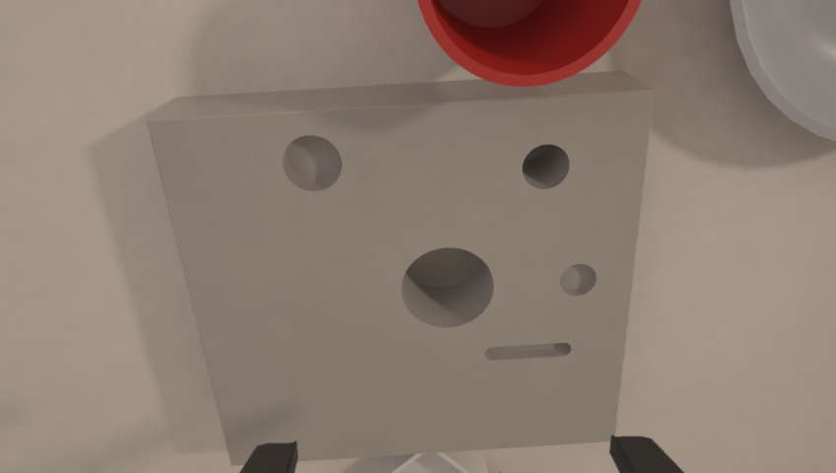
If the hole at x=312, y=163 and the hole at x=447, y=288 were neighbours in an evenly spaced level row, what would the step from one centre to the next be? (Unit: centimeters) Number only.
5.6

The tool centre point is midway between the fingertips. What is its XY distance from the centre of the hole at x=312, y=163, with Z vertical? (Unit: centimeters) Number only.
4.9

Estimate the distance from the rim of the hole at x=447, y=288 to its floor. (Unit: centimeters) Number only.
2.5

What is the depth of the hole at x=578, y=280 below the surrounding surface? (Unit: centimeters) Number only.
0.4

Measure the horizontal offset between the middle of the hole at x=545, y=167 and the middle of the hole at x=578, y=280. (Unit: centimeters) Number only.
3.9

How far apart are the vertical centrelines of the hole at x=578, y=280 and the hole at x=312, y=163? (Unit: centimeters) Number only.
8.7

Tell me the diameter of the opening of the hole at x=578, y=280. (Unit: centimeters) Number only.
1.1

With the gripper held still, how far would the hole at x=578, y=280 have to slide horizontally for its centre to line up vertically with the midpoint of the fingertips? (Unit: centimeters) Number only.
4.4

